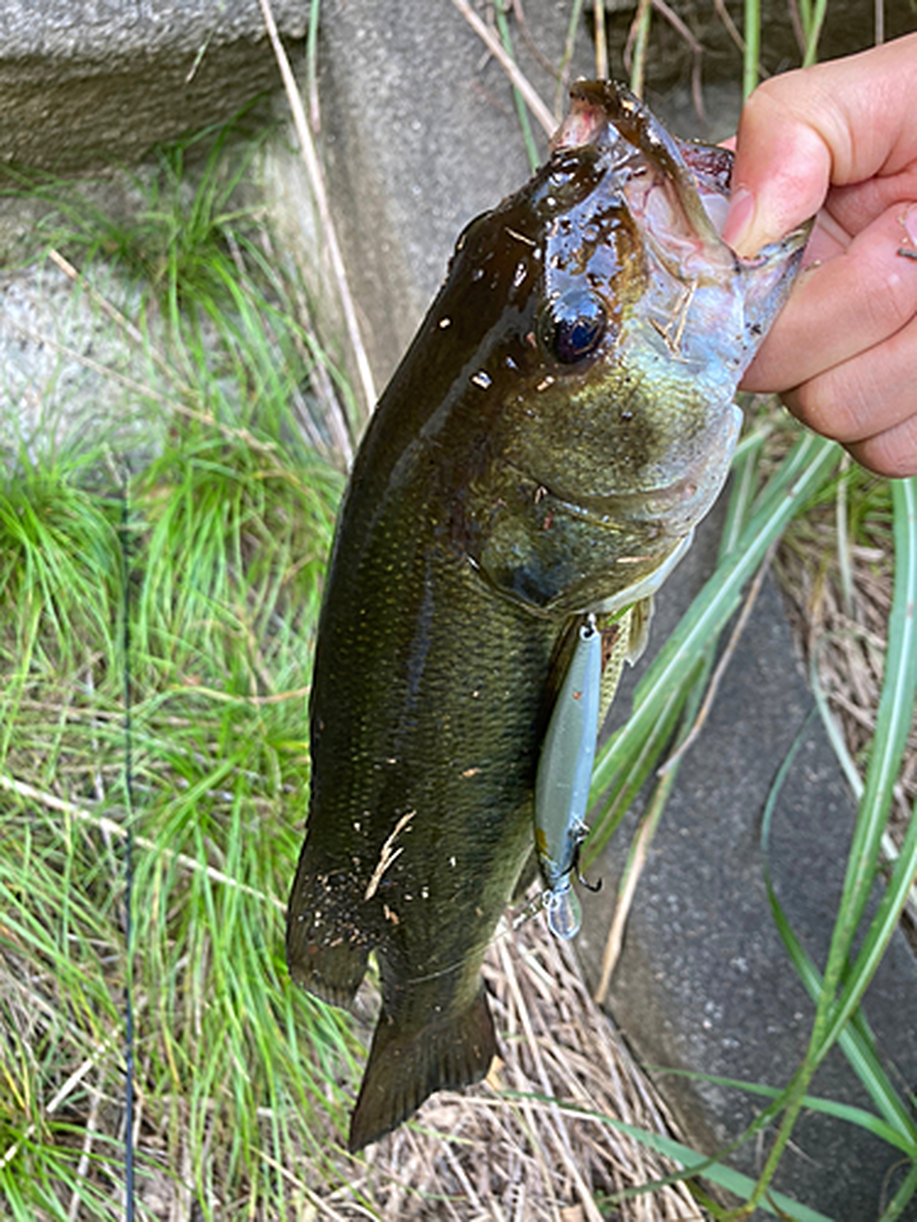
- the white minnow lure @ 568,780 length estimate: 74 mm.
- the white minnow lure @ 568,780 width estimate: 11 mm.
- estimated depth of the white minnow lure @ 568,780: 346 mm.
